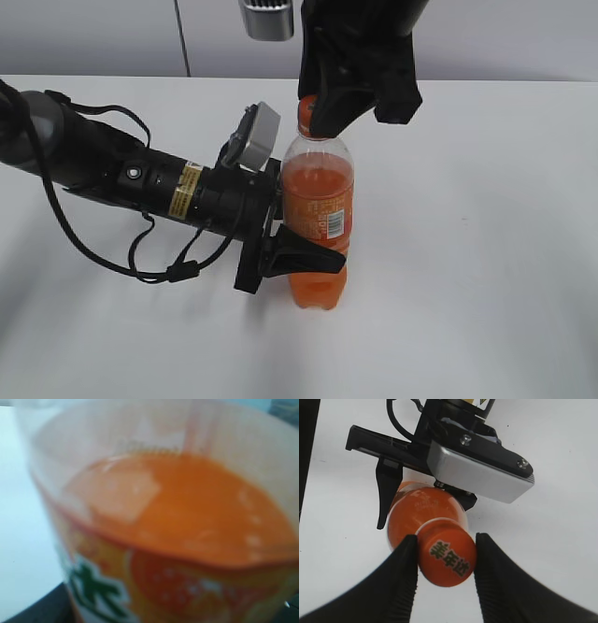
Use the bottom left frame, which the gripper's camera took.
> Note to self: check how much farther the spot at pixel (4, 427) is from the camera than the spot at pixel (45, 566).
0.215 m farther.
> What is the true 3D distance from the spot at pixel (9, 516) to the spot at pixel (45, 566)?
I'd say 0.082 m.
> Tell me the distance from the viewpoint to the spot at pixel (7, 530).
0.226 m, roughly.
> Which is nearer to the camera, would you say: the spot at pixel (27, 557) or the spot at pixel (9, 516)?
The spot at pixel (27, 557) is the nearer one.
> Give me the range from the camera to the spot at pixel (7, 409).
Its depth is about 0.476 m.
